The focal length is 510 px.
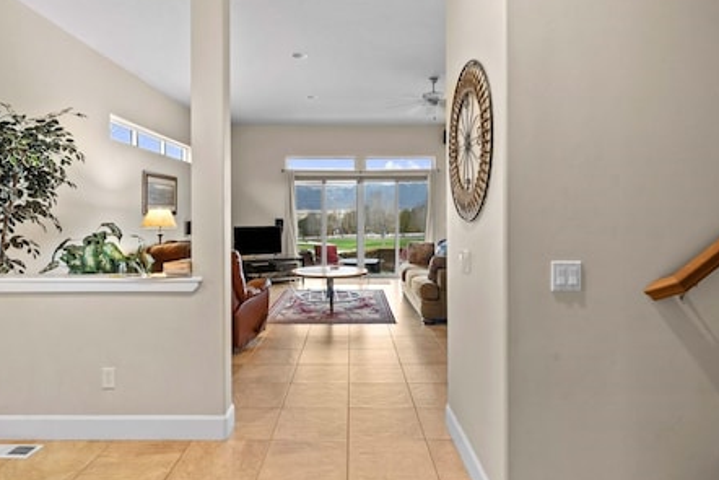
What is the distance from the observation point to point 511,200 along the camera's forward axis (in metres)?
2.02

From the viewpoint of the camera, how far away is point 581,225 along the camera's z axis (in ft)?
6.71

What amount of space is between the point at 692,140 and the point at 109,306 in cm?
292

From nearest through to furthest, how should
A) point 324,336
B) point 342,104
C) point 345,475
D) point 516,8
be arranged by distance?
point 516,8 → point 345,475 → point 324,336 → point 342,104

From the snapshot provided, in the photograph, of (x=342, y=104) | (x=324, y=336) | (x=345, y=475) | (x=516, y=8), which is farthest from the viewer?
(x=342, y=104)

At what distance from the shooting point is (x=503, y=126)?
203 cm

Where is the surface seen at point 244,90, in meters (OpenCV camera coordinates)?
(-1.57, -2.05, 6.87)

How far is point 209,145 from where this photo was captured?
280cm

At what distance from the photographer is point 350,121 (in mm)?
9149

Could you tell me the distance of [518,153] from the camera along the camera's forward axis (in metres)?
2.01

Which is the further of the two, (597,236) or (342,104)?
(342,104)

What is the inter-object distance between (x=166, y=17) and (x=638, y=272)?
13.8 ft

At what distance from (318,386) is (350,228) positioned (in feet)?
20.1

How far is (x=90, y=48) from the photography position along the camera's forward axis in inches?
203

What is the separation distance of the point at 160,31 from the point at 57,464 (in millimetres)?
3784

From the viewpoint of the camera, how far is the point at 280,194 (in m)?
9.63

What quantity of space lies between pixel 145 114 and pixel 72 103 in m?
1.75

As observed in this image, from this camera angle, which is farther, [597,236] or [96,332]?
[96,332]

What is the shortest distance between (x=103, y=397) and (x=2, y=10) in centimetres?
315

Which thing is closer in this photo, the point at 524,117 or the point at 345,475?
the point at 524,117

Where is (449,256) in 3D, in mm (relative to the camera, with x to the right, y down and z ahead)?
(524, 89, 3020)

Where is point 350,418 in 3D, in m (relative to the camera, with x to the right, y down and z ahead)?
(-0.06, 1.10, 3.26)

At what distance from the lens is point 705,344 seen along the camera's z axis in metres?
2.08
